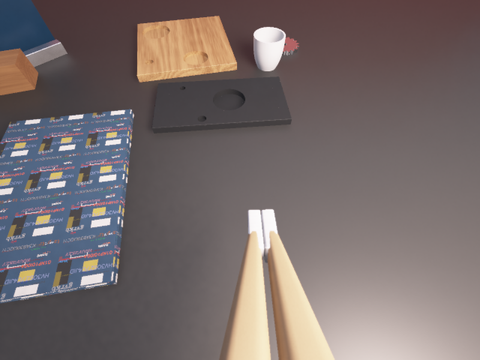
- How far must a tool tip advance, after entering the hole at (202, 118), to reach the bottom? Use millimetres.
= 5
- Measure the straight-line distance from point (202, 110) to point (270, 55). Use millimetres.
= 150
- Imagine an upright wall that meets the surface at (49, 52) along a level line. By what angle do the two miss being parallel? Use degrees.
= 0
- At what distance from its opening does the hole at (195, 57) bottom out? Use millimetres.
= 7
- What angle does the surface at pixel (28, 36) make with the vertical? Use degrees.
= 0
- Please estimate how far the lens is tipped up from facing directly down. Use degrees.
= 33
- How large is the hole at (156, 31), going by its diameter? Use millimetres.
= 53
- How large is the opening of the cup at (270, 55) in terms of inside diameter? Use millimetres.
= 46
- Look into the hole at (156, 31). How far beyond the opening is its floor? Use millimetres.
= 7
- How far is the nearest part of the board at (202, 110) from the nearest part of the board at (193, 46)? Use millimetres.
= 25
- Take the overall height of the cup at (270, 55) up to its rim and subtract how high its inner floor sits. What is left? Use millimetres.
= 51
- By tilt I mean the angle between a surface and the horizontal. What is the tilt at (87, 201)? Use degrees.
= 0
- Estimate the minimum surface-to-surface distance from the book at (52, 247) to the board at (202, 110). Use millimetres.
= 31
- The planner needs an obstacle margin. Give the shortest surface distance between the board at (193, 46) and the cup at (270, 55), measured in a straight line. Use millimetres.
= 32
